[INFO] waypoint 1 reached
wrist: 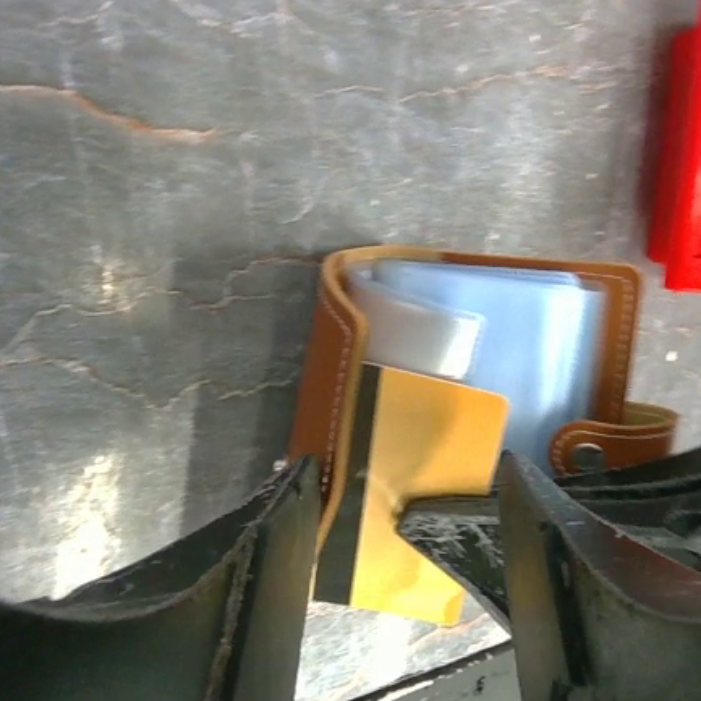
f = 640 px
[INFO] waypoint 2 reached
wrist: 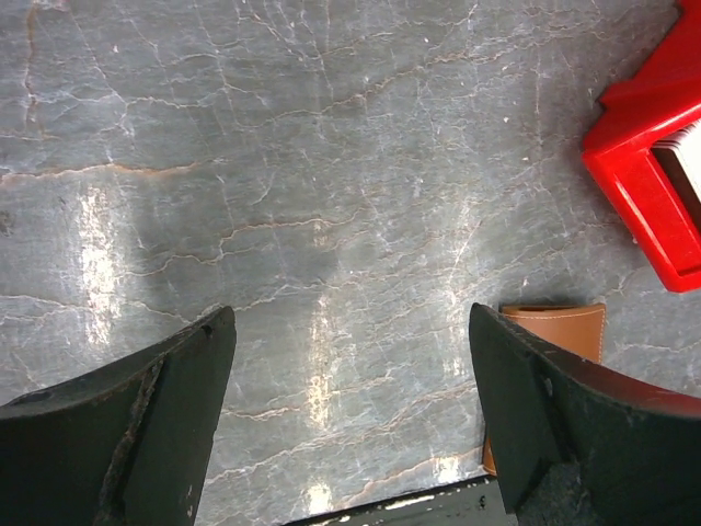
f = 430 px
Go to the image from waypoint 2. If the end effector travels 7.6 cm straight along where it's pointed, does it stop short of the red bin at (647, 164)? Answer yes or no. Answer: yes
